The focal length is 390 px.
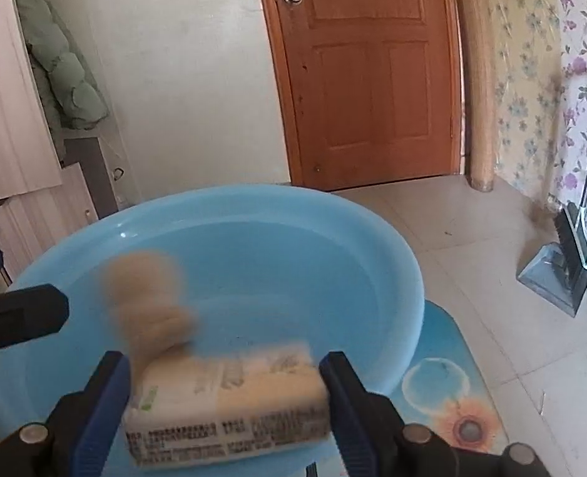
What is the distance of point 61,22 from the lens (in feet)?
3.410

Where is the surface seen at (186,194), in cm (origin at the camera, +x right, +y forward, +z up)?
(-8.8, 30.7, 3.6)

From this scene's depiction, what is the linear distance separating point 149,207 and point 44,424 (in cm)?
24.7

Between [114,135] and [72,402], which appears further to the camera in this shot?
[114,135]

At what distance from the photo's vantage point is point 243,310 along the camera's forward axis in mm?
284

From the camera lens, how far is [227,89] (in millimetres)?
1471

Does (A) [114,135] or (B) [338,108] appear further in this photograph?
(B) [338,108]

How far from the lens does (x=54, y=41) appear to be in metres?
0.948

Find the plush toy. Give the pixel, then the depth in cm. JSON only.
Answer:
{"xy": [148, 308], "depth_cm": 18.8}

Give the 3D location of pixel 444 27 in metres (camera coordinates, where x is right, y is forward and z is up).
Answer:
(0.731, 1.479, 0.957)

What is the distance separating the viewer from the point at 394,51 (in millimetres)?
1507

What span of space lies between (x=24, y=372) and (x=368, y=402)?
188 millimetres

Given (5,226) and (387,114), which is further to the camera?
(387,114)

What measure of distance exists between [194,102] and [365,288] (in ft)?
4.736

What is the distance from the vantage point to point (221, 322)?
10.97 inches

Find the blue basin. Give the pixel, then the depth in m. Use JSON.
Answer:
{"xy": [355, 286], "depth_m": 0.235}

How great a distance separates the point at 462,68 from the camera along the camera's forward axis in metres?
1.571

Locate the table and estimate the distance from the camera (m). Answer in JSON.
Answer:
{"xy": [455, 424], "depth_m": 0.205}

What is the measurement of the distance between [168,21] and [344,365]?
1550 mm

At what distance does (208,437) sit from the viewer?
0.314 feet

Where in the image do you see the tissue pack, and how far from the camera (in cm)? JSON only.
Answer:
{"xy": [229, 411], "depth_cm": 9.6}
